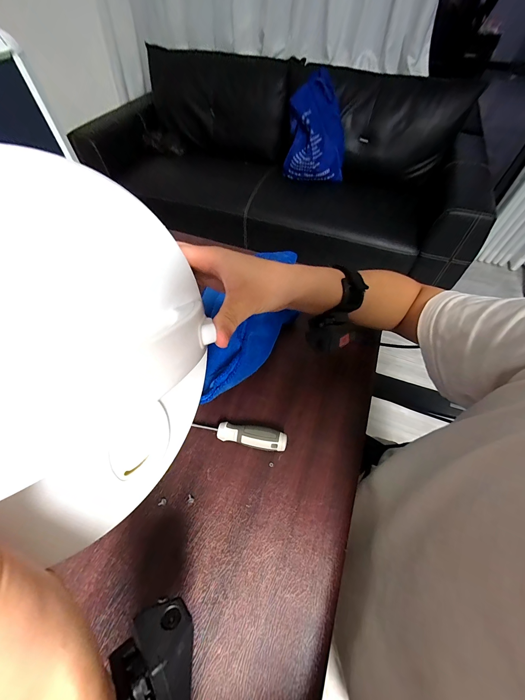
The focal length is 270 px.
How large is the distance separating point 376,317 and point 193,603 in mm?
383

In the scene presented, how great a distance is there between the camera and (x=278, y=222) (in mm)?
1286

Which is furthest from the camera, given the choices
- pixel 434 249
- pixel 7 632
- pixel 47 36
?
pixel 47 36

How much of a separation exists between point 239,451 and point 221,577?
0.127 metres

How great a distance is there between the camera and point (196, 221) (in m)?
1.359

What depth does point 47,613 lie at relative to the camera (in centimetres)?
10.3

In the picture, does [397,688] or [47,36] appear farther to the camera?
[47,36]

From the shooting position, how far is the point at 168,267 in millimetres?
197

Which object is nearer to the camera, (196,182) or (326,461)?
(326,461)

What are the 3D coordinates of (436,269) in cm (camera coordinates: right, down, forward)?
(80.2, -37.1, 125.8)

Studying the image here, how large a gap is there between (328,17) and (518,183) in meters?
1.223

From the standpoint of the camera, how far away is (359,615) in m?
0.301

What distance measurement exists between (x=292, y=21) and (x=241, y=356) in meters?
1.756

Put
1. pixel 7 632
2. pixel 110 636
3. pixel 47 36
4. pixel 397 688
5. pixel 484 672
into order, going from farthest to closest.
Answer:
pixel 47 36 → pixel 110 636 → pixel 397 688 → pixel 484 672 → pixel 7 632

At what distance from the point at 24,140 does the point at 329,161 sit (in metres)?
1.258

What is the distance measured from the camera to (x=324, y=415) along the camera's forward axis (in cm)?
38.4

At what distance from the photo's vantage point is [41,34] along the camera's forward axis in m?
1.381

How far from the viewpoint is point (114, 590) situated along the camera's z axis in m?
0.278

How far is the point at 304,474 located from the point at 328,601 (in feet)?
0.392

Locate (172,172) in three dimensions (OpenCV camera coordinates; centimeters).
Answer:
(-57.8, -113.2, 174.6)

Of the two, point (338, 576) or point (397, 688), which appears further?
point (338, 576)

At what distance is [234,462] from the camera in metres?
0.347

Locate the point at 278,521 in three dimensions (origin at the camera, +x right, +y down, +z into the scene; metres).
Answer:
(0.018, 0.198, 0.314)
